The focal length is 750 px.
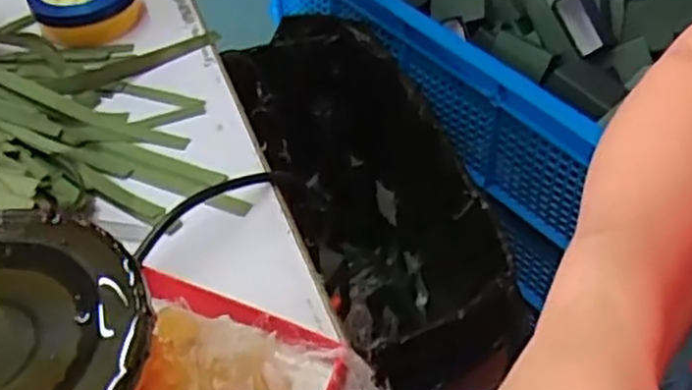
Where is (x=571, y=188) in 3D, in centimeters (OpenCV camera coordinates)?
(26.0, -0.9, 85.6)

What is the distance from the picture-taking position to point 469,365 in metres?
0.758

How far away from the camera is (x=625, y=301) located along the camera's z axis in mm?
248

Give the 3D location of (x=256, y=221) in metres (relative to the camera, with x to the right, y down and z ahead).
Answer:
(-0.047, 0.013, 0.399)

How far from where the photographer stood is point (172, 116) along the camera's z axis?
18.01 inches

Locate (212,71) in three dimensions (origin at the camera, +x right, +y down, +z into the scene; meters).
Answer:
(-0.088, -0.082, 0.486)

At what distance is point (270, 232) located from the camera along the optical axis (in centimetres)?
39.4

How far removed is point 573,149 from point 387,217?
32.7cm

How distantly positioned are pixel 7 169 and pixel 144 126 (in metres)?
0.091

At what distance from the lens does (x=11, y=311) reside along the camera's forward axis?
0.273 metres

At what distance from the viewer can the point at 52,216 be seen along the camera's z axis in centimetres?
29.6

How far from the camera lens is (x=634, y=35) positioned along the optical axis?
42.24 inches

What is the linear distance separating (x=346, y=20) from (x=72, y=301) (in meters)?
0.797

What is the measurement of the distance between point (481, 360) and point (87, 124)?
1.549 feet

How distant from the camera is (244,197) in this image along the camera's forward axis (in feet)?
1.335

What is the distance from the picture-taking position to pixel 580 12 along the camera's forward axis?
1041 millimetres
